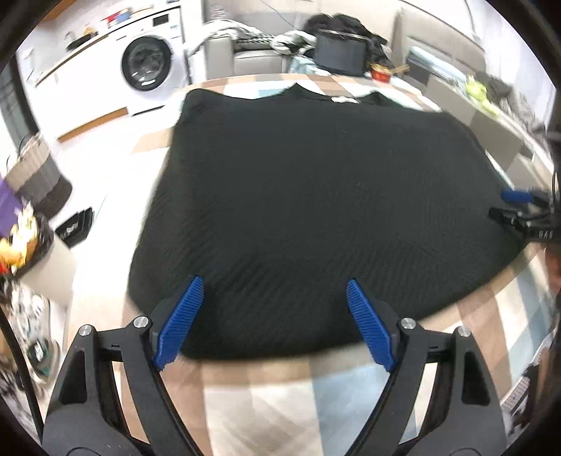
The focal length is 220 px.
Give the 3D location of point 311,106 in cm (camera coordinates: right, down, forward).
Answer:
(5.8, -17.3, 28.8)

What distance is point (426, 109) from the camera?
387 millimetres

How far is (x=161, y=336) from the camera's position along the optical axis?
2.48 inches

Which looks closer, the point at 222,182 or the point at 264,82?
the point at 222,182

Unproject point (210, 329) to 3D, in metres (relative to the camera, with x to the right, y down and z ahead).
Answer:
(-0.036, 0.062, 0.111)

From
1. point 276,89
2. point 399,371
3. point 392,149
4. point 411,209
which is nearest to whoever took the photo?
point 399,371

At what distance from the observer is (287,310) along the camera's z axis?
0.119m

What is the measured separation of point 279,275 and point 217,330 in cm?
5.1

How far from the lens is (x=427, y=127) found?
0.908ft

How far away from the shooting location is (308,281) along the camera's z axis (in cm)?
12.9

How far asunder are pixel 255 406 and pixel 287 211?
0.443 feet

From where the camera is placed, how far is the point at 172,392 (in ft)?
0.287

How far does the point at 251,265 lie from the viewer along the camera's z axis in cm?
13.4

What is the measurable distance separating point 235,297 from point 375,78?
1.230 m

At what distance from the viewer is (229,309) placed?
0.118 metres

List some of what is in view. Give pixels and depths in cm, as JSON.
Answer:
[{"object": "black knitted garment", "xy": [308, 196], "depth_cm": 17.1}, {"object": "checked tablecloth", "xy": [267, 396], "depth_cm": 9.3}]

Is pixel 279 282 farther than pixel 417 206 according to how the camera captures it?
No

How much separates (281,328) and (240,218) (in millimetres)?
82
